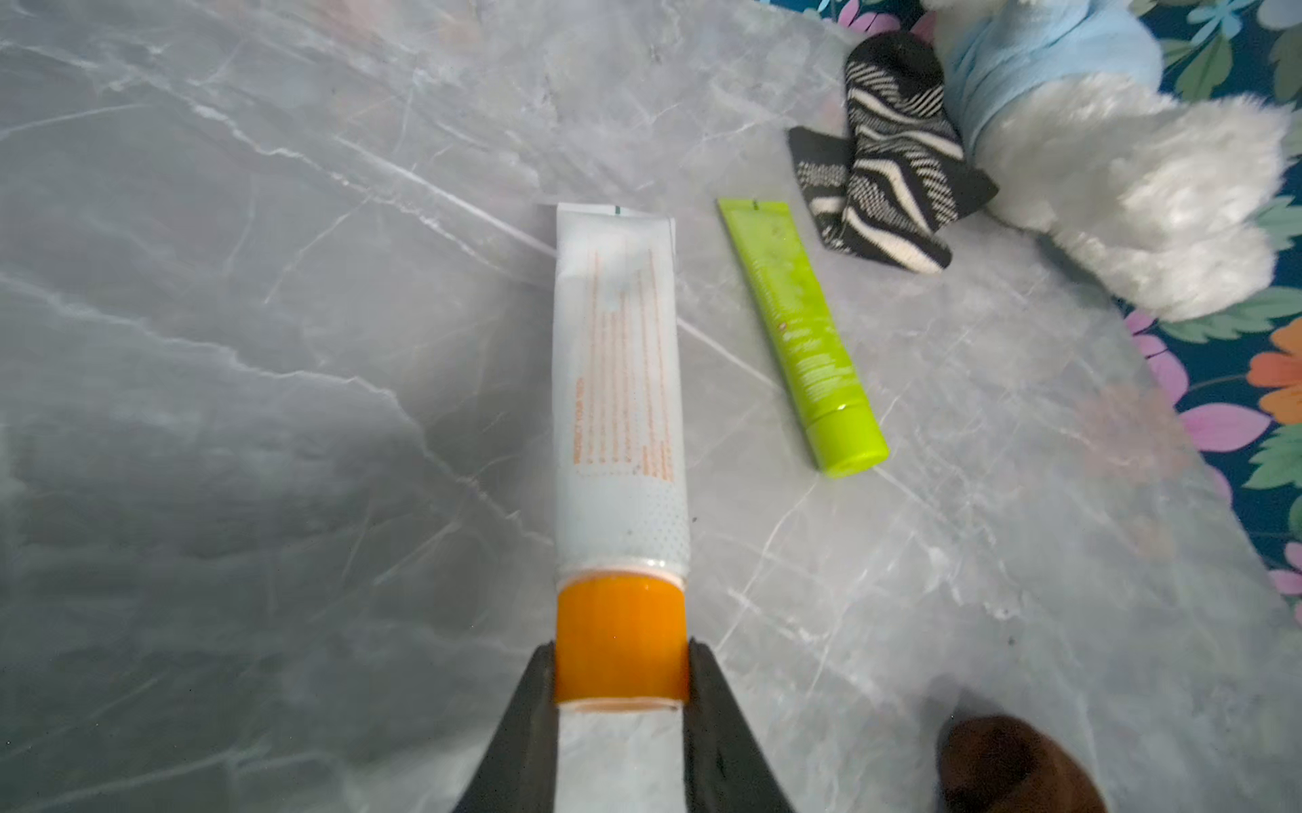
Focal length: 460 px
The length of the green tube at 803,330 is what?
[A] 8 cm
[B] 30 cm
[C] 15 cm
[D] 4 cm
[C]
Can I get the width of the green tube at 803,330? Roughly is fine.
3 cm
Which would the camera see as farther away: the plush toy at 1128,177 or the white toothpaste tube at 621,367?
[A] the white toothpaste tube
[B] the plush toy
[B]
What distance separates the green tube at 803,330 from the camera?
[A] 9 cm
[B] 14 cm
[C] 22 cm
[C]
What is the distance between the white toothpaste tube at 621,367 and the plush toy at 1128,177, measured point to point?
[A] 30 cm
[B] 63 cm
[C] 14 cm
[A]
